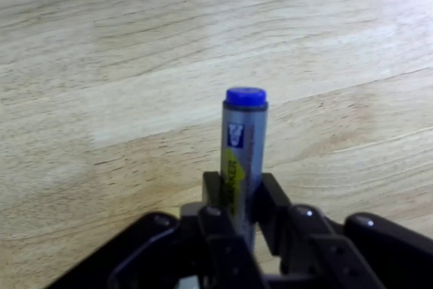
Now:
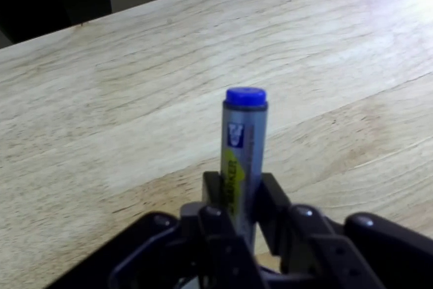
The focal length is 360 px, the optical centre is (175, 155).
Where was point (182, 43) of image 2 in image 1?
[182, 8]
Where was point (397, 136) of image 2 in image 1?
[382, 127]
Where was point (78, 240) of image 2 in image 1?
[60, 185]
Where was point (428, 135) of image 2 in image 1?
[414, 130]
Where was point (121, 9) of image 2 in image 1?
out of view
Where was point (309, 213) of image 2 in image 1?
on the gripper
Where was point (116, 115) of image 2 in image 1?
[108, 72]
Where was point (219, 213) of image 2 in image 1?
on the gripper
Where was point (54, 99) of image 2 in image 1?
[51, 49]
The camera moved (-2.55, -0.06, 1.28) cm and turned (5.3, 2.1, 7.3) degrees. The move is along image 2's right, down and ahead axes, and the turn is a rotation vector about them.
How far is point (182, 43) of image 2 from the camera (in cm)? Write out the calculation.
In image 1: (182, 8)
Lens distortion: small
Without the rotation = (182, 8) rotated by (-5.3, -2.1, -7.3) degrees = (153, 46)
Shift in x = 153 - 182 = -29 px
Pixels from centre = 153 - 175 = -22 px
Depth = (focal length * move right - pixels from centre * move ahead) / shift = (360 * (-2.55) - (-22) * 1.28) / (-29) = (-918 - (-28.16)) / (-29) = -889.84 / (-29) = 30.7 cm
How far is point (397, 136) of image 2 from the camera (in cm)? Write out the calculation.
In image 1: (382, 127)
Lens distortion: small
Without the rotation = (382, 127) rotated by (-5.3, -2.1, -7.3) degrees = (361, 136)
Shift in x = 361 - 397 = -36 px
Pixels from centre = 361 - 175 = 186 px
Depth = (focal length * move right - pixels from centre * move ahead) / shift = (360 * (-2.55) - 186 * 1.28) / (-36) = (-918 - 238.08) / (-36) = -1156.08 / (-36) = 32.1 cm
